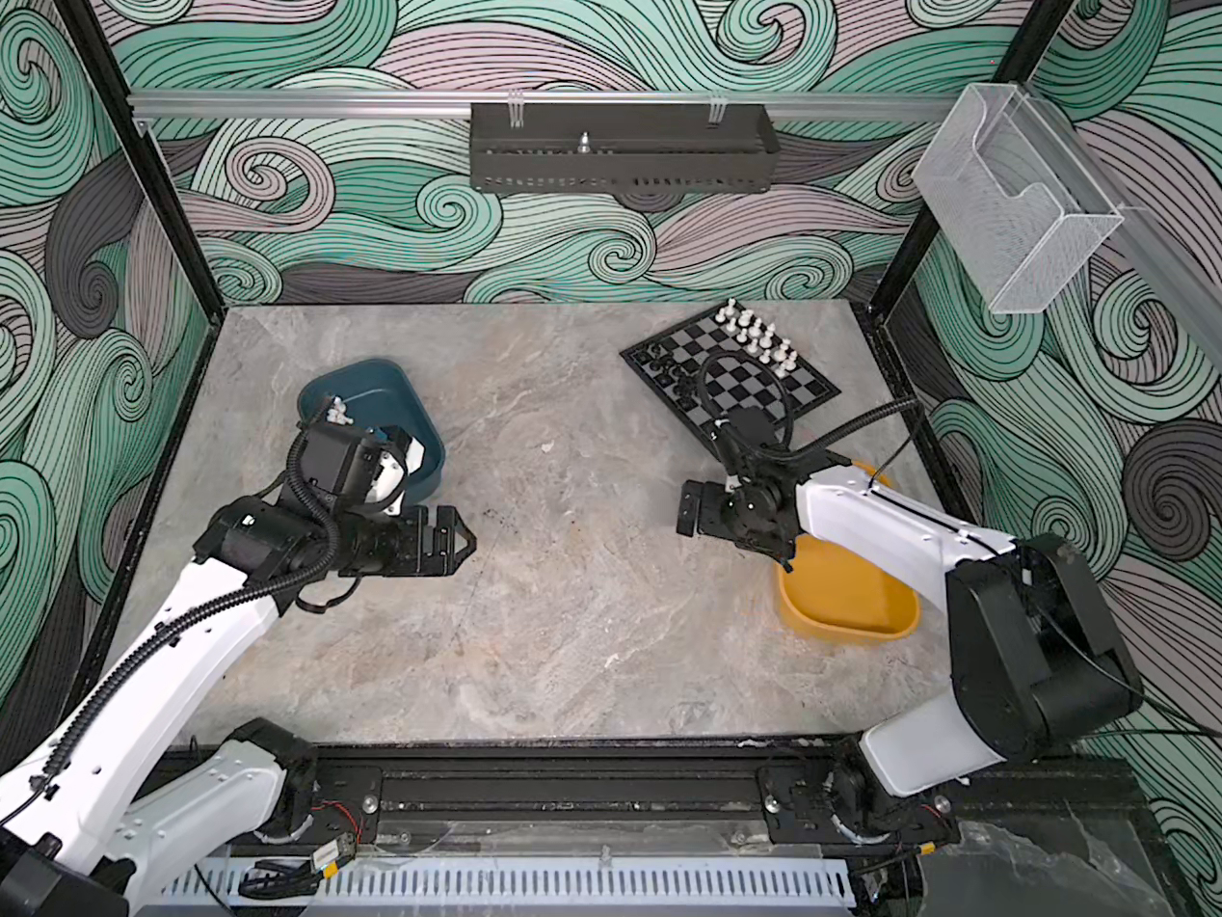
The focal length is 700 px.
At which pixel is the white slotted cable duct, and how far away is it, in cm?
(701, 882), 70.8 cm
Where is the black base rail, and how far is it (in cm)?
(757, 794), 75.4 cm
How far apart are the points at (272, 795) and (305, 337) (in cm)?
74.1
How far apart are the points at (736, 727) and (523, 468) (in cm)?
42.9
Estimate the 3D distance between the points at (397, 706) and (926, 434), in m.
0.914
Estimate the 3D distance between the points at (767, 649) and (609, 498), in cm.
27.8
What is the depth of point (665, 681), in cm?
83.6
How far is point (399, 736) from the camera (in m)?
0.797
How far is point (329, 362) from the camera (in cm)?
117.5
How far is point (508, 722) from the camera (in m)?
0.807
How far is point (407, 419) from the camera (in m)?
1.080
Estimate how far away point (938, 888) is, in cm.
70.9
